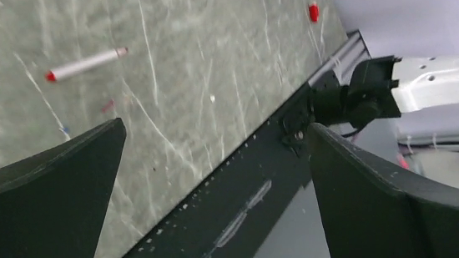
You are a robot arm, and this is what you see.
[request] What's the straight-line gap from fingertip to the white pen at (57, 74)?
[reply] about 0.208 m
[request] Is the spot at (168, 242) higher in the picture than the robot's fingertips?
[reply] no
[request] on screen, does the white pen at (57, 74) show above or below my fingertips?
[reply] above
